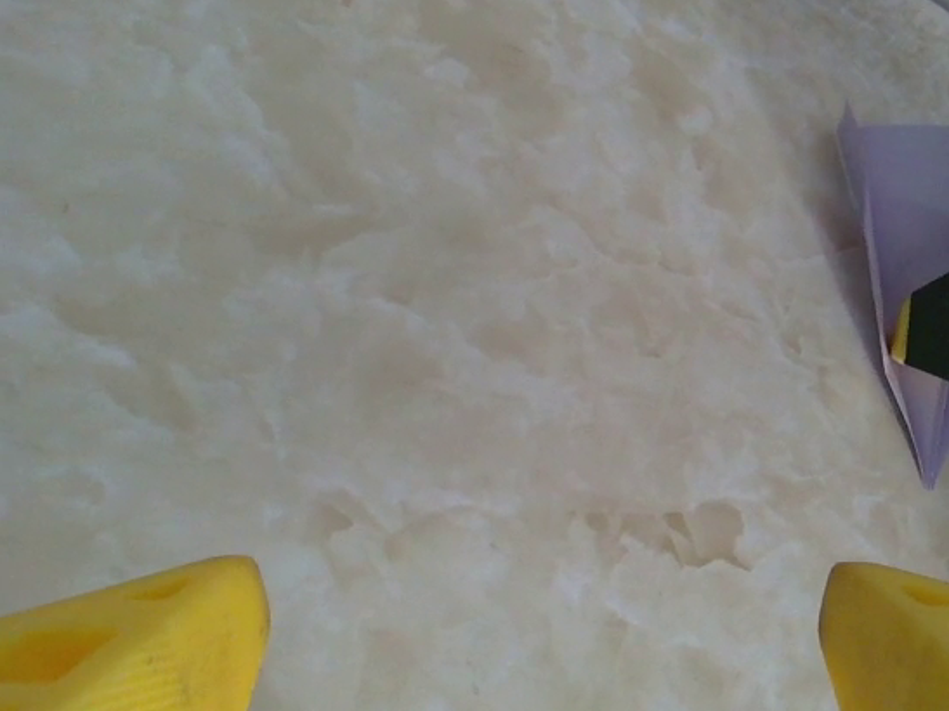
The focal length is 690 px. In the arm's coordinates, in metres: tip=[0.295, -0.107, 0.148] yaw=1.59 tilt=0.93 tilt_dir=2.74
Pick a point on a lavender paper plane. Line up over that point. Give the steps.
Lavender paper plane: pixel (915, 176)
Going straight down, the gripper lands at: (326, 601)
Gap right in the picture ≈ 0.312 m
Gap up in the picture ≈ 0.240 m
Picture right, in the arm's axes = (cos(yaw), sin(yaw)) = (cos(1.59), sin(1.59)) = (-0.019, 1.000)
Picture up, in the arm's axes = (-sin(yaw), cos(yaw)) = (-1.000, -0.019)
Move = gap right × picture right + gap up × picture up = 0.312 × (-0.019, 1.000) + 0.240 × (-1.000, -0.019) = (-0.246, 0.307) m
Target = tip + move = (0.295, -0.107) + (-0.246, 0.307) = (0.049, 0.200) m
Distance to move = √((-0.246)² + 0.307²) = 0.393 m
Lined up already (within 0.02 m)? 0.393 ≥ 0.02, so no
